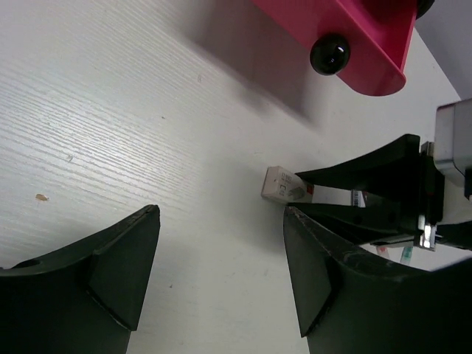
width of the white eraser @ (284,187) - 0.031 m
